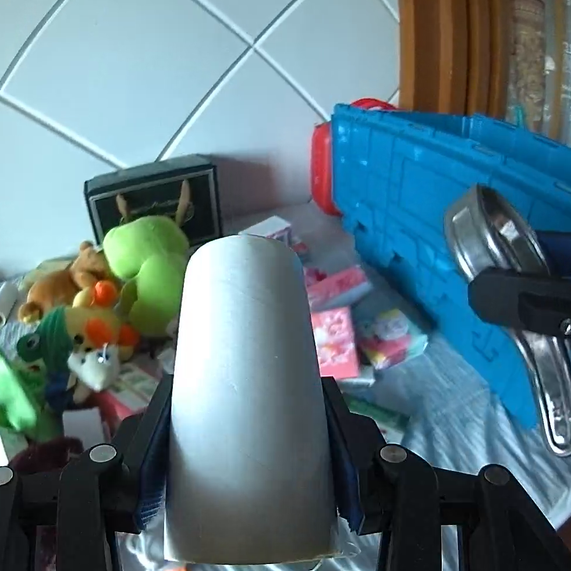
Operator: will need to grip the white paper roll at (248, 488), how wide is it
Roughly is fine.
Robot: around 0.04 m
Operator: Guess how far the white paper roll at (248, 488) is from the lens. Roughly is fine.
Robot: around 0.07 m
